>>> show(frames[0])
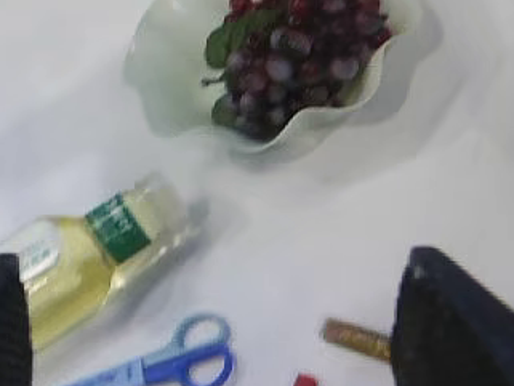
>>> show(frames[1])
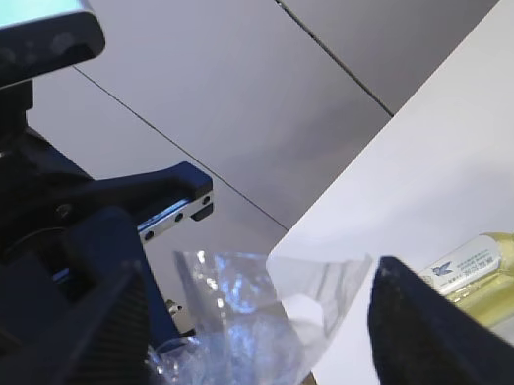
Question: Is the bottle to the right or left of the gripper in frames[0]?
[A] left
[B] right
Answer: [A] left

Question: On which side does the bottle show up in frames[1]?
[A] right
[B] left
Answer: [A] right

